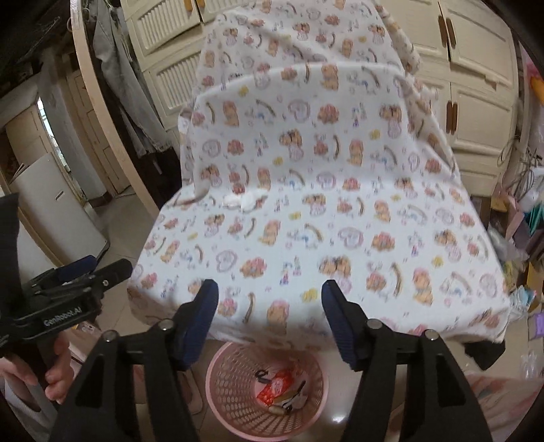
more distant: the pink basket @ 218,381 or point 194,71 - point 194,71
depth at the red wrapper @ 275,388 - 17.7 in
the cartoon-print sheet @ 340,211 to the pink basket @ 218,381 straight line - 16.4 in
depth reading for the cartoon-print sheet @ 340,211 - 11.6 in
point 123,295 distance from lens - 32.7 in
